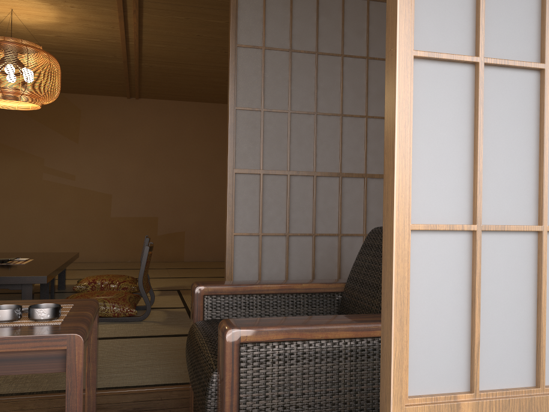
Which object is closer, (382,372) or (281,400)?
(382,372)

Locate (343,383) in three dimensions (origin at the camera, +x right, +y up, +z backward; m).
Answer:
(0.18, -0.46, -1.37)

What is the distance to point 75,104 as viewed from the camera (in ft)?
25.9

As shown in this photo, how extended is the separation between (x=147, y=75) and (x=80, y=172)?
2.06 metres

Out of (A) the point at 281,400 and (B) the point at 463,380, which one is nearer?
(A) the point at 281,400

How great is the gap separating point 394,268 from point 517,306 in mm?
3042

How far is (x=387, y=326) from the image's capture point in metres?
0.87

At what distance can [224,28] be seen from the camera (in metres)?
4.95

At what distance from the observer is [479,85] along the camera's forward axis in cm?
91

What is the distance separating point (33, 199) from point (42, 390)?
19.7ft

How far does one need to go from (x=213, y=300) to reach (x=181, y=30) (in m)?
3.67

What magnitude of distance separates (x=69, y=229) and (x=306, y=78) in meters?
5.58

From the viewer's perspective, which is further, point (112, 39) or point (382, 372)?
point (112, 39)

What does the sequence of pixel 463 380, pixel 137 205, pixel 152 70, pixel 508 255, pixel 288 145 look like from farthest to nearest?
pixel 137 205, pixel 152 70, pixel 508 255, pixel 463 380, pixel 288 145

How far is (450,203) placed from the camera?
11.6 ft

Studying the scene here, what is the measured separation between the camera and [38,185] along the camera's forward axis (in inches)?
306

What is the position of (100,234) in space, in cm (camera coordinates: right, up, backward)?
(-262, -43, -799)

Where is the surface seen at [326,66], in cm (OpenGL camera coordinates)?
(35, 93, -358)

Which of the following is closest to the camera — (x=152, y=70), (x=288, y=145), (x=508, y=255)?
(x=288, y=145)

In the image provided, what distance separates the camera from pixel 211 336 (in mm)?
1709

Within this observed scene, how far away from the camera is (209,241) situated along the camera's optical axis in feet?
27.5

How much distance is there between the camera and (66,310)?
1614mm

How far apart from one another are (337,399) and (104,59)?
18.2 ft
